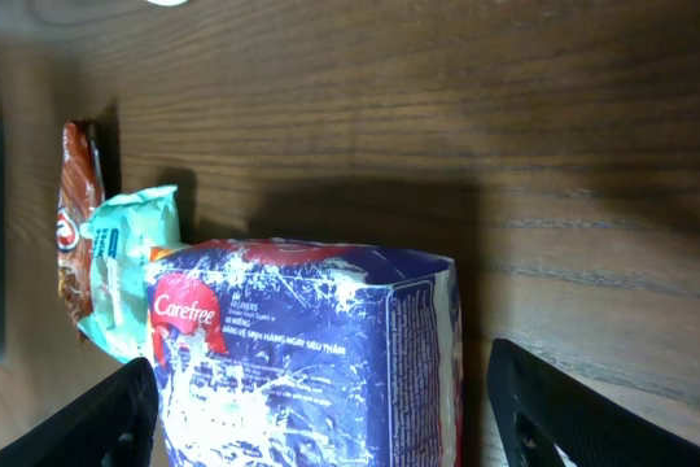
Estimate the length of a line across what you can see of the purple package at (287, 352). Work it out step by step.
Physical size: about 12.3 cm
Opposite edges: (152, 352), (460, 352)
Size in the image = 460 - 152 = 308 px
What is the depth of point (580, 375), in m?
0.135
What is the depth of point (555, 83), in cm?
13.5
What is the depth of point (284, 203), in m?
0.215
